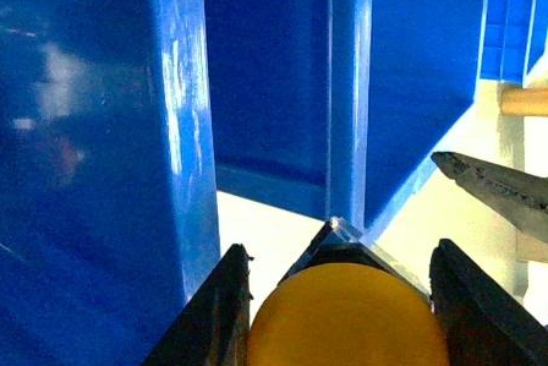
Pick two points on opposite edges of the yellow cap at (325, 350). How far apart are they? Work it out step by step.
Actual size ≈ 3.4 cm
Opposite edges: (248, 350), (445, 350)
Apparent size = 445 - 248 = 197 px
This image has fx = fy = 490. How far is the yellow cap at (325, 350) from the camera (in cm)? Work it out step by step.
Distance from the camera = focal length * actual size / apparent size = 490 * 3.4 / 197 = 8.5 cm
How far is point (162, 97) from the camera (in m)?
0.14
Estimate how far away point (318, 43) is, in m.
0.23
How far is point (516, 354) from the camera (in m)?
0.07
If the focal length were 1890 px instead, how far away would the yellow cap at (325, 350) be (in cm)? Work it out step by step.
Distance from the camera = focal length * actual size / apparent size = 1890 * 3.4 / 197 = 32.6 cm
